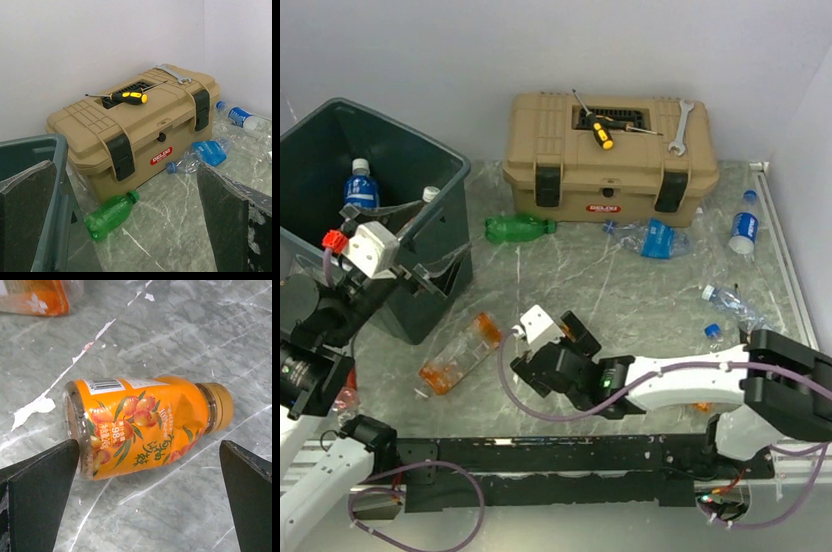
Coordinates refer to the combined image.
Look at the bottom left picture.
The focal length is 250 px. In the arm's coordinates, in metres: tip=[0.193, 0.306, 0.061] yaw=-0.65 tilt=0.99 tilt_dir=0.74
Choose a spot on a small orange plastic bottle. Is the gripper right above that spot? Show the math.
Small orange plastic bottle: at (140, 424)
Where the gripper would land: (149, 445)
Offset right in the image ≈ -0.006 m
Offset up in the image ≈ 0.013 m
Image right, in the arm's axes = (cos(yaw), sin(yaw)) = (cos(-0.65), sin(-0.65)) = (0.796, -0.605)
Image up, in the arm's axes = (-sin(yaw), cos(yaw)) = (0.605, 0.796)
Move = offset right × image right + offset up × image up = -0.006 × (0.796, -0.605) + 0.013 × (0.605, 0.796) = (0.003, 0.014) m
Target = tip + move = (0.193, 0.306) + (0.003, 0.014) = (0.196, 0.320) m
Distance to move = √(0.003² + 0.014²) = 0.014 m
Lined up (within 0.02 m)? 0.014 < 0.02, so yes
